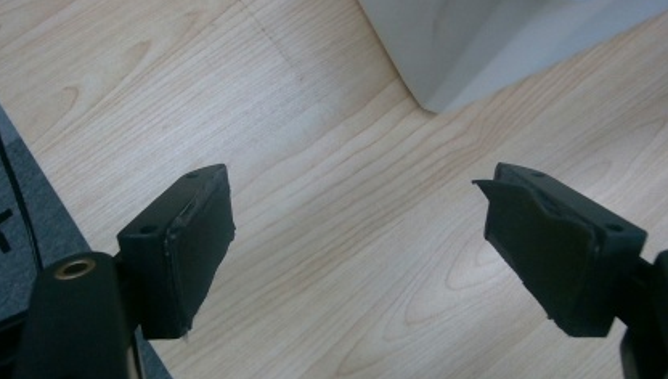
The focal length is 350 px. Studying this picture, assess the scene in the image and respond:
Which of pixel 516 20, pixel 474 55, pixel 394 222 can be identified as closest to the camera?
pixel 516 20

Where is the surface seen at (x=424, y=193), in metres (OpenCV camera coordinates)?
(0.053, 0.002, 0.203)

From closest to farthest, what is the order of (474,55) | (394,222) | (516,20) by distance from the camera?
(516,20) < (474,55) < (394,222)

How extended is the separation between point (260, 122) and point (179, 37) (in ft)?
0.249

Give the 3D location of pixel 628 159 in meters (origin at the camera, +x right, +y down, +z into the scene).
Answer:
(0.181, -0.018, 0.212)

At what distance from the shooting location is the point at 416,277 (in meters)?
0.195

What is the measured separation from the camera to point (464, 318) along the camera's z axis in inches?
7.56

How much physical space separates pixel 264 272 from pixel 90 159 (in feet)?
0.391

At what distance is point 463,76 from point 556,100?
0.100 metres

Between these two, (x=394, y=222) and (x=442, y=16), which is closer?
(x=442, y=16)

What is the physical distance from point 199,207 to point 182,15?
0.607ft

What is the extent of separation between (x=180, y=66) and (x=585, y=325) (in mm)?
225

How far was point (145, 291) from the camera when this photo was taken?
0.234ft

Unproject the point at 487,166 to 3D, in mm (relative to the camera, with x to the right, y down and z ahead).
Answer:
(92, -14, 208)

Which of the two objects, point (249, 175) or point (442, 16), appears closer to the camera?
point (442, 16)

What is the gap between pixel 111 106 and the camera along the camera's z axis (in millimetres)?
203

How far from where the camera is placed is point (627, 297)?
2.70 inches

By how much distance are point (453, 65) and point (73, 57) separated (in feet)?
0.718

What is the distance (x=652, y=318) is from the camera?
0.063 m

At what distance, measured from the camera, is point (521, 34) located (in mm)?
125

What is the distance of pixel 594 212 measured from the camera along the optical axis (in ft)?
0.243

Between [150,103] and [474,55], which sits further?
[150,103]

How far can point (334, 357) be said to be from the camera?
0.609 feet
